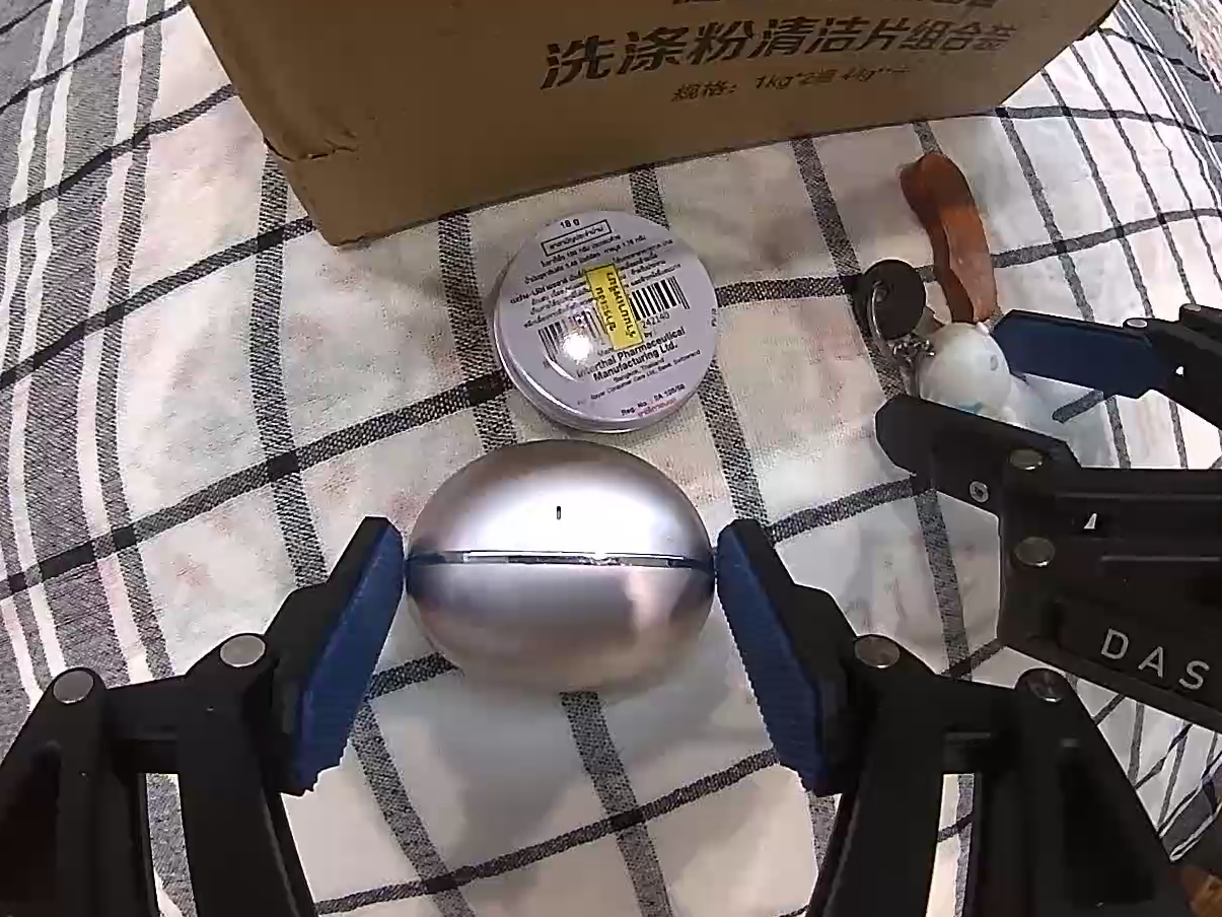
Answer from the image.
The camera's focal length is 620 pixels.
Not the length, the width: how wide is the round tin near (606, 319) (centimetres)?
4.8

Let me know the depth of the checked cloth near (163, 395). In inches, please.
5.4

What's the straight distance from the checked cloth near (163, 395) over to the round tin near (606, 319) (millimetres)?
114

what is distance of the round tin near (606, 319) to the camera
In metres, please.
0.132

